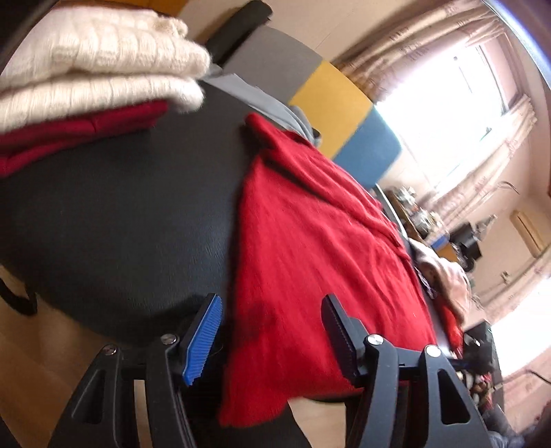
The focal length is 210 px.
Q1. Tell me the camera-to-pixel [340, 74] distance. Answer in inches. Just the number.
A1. 32.5

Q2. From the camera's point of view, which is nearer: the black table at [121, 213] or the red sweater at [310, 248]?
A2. black table

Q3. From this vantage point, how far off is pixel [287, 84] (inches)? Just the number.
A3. 32.9

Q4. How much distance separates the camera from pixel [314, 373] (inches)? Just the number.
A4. 4.9

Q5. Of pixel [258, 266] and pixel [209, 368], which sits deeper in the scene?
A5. pixel [258, 266]

